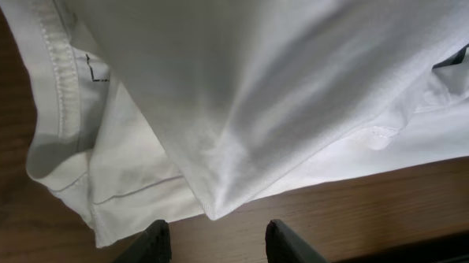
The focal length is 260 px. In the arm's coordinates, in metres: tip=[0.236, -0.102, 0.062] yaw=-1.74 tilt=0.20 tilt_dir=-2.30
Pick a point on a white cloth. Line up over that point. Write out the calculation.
White cloth: at (288, 90)
Spot straight below the gripper: (196, 133)
Gap right in the picture ≈ 0.038 m
Gap up in the picture ≈ 0.040 m
Picture right, in the arm's axes = (cos(yaw), sin(yaw)) = (cos(-1.74), sin(-1.74)) = (-0.168, -0.986)
Picture up, in the arm's axes = (-sin(yaw), cos(yaw)) = (0.986, -0.168)
Move = gap right × picture right + gap up × picture up = 0.038 × (-0.168, -0.986) + 0.040 × (0.986, -0.168) = (0.033, -0.044) m
New position = tip + move = (0.236, -0.102) + (0.033, -0.044) = (0.269, -0.146) m
Length of the move = √(0.033² + (-0.044)²) = 0.055 m
Lined up before moving (within 0.02 m)? 0.055 ≥ 0.02, so no
